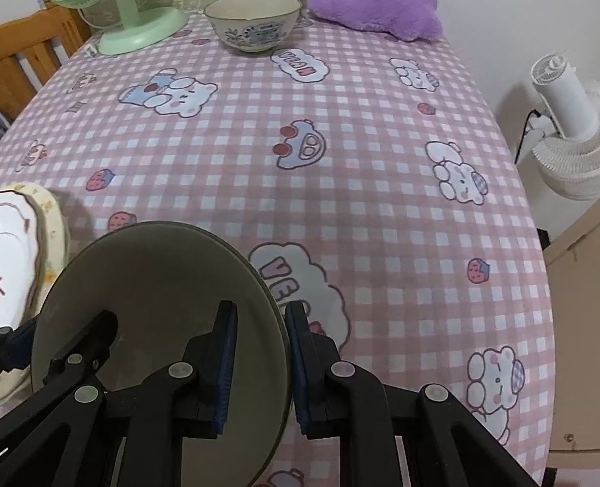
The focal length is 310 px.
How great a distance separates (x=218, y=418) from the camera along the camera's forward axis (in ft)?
0.210

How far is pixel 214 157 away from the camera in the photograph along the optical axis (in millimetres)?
265

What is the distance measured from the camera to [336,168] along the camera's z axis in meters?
0.264

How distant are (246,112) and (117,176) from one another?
146mm

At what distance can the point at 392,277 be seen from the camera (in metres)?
0.221

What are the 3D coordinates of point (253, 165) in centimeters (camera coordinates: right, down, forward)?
(-4.0, -6.9, 26.2)

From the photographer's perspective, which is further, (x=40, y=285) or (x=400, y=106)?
(x=400, y=106)

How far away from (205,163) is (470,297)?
254 mm

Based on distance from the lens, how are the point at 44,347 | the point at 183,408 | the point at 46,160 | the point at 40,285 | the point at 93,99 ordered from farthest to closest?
the point at 93,99 > the point at 46,160 > the point at 40,285 > the point at 44,347 > the point at 183,408

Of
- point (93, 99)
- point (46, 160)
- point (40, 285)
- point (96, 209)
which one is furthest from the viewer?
point (93, 99)

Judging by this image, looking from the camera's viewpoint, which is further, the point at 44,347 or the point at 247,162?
the point at 247,162

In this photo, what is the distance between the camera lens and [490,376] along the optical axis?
0.614 feet

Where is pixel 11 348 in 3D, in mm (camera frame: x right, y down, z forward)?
(-131, 52, 88)

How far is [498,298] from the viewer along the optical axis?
21.6cm

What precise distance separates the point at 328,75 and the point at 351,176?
0.534 ft

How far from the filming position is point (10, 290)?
165mm

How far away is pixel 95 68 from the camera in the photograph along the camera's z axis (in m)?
0.353

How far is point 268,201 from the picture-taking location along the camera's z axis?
0.245 meters

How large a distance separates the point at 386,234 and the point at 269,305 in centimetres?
15.8

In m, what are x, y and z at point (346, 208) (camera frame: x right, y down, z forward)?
(0.037, -0.028, 0.245)

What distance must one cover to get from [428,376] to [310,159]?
0.667ft

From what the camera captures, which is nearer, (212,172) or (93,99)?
(212,172)

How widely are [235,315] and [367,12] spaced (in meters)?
0.489
